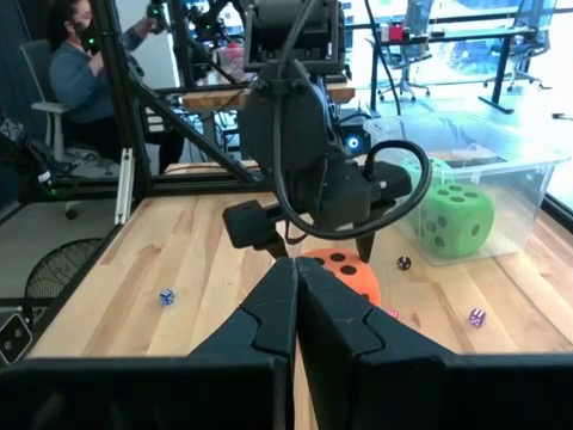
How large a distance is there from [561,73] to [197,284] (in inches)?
184.43

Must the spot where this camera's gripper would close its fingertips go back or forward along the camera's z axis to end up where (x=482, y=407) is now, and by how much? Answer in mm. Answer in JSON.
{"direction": "back", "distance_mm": 73}

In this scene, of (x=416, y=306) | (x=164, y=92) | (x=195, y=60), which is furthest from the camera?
(x=195, y=60)

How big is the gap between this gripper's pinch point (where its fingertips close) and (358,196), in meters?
0.221

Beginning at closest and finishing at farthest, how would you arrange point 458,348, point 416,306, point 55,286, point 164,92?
1. point 458,348
2. point 416,306
3. point 55,286
4. point 164,92

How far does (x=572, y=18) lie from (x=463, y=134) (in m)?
4.278

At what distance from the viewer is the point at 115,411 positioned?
0.034 meters

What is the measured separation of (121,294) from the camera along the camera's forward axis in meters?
0.517

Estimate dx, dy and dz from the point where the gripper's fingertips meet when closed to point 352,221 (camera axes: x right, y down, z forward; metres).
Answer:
(0.050, -0.012, 0.219)

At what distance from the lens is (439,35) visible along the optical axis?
3.711m

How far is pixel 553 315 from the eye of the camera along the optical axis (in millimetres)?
453

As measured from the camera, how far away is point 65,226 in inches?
96.93

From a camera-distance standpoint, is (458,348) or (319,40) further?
(458,348)

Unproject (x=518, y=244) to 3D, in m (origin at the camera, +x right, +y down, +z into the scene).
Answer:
(0.321, 0.040, 0.556)

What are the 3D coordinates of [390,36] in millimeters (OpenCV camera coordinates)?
(964, -1656, 3640)

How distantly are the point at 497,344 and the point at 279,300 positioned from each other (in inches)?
16.72

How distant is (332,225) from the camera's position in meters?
0.325

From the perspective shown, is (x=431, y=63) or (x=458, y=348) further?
(x=431, y=63)

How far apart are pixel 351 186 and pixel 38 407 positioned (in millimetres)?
303

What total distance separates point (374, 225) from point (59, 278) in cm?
121.1

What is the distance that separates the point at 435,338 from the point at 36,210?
3000 mm

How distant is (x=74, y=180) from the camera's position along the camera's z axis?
0.825 metres

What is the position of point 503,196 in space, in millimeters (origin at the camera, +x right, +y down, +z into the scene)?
(271, -23, 502)

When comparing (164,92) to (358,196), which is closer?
(358,196)

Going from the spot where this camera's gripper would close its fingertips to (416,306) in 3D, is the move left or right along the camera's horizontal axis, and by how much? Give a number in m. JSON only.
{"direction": "right", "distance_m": 0.150}

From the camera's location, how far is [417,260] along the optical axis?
558 mm

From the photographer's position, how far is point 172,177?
0.829m
